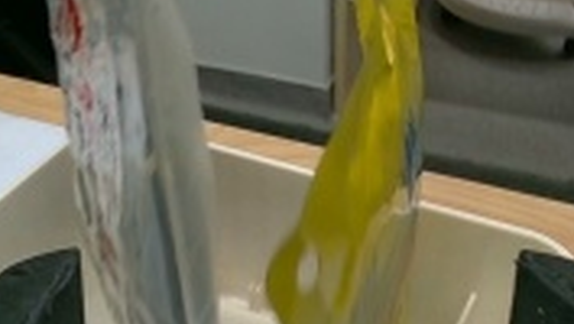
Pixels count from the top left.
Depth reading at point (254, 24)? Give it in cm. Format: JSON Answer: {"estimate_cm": 160}
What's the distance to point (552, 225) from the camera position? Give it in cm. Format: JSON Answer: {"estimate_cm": 44}
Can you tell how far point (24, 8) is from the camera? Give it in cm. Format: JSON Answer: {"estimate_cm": 150}
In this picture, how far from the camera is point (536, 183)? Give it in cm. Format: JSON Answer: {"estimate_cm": 142}
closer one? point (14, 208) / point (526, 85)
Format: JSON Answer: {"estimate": "point (14, 208)"}
